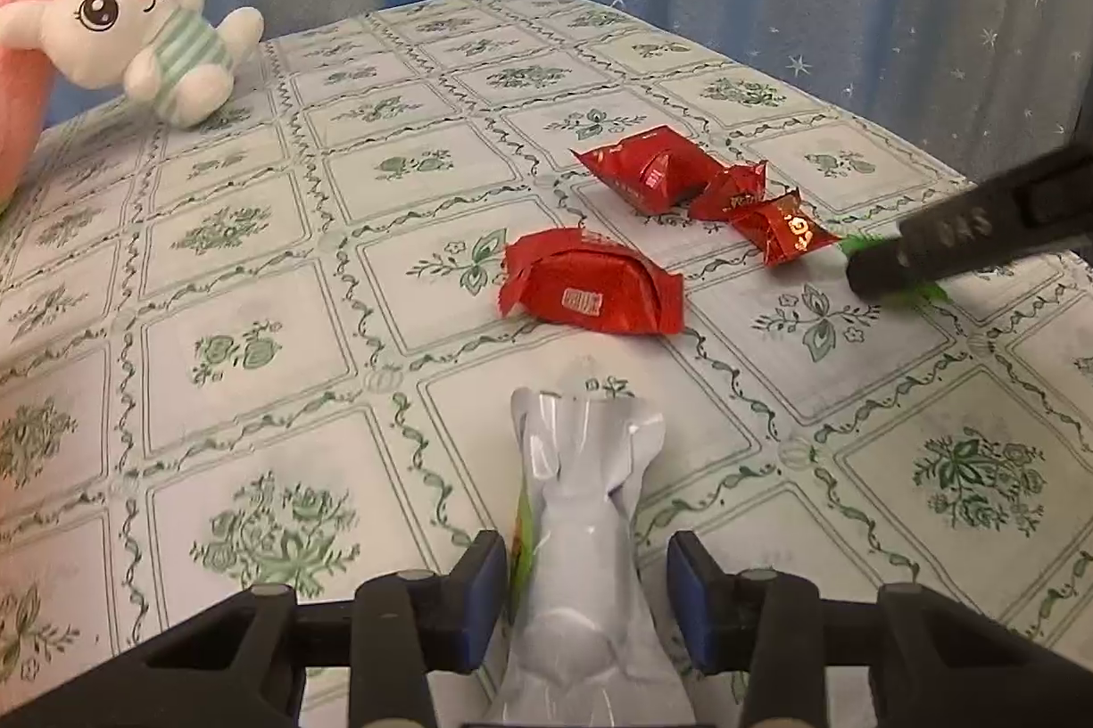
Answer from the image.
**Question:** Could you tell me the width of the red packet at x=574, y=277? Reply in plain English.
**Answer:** Around 3.1 centimeters, I'd say.

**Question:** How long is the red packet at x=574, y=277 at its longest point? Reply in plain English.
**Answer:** Around 6.3 centimeters, longest side.

